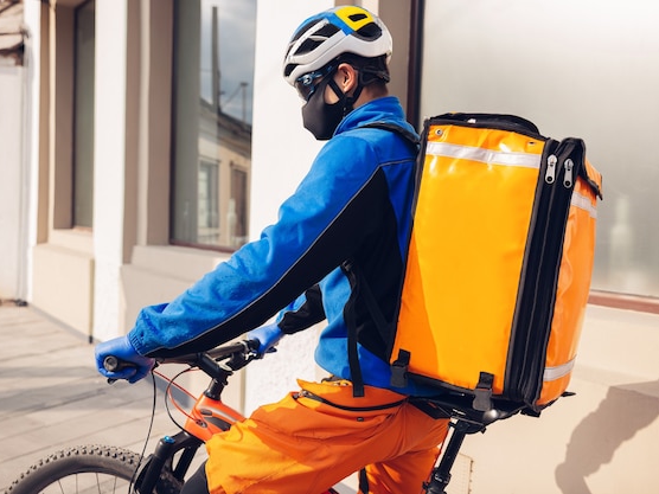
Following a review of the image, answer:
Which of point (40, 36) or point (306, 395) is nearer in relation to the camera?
point (306, 395)

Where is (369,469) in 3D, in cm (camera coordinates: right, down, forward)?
(11, 63, 192)

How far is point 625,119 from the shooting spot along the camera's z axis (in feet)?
9.80

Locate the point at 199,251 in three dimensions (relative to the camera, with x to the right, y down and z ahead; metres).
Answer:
(-1.09, 0.04, 5.73)

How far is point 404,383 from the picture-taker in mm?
1471

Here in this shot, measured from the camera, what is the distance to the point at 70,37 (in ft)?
29.0

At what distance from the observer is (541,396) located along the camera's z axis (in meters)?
1.42

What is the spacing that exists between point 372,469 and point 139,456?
66cm

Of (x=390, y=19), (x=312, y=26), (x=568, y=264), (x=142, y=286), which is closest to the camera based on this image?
(x=568, y=264)

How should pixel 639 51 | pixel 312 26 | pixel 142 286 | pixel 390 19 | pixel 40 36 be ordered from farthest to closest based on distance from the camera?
pixel 40 36 → pixel 142 286 → pixel 390 19 → pixel 639 51 → pixel 312 26

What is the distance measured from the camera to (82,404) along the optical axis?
5.02m

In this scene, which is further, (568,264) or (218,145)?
(218,145)

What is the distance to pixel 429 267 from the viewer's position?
1.43m

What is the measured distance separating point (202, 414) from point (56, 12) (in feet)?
27.4

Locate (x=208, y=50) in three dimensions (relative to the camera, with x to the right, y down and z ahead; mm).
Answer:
(-1077, -1745, 6070)

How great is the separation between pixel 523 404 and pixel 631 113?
199 centimetres

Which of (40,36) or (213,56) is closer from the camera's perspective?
(213,56)

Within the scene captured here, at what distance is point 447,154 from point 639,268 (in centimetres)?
187

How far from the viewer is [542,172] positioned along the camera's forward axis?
53.2 inches

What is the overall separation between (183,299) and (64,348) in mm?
5895

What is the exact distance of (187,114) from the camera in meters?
6.32

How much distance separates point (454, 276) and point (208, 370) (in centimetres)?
75

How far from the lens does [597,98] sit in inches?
121
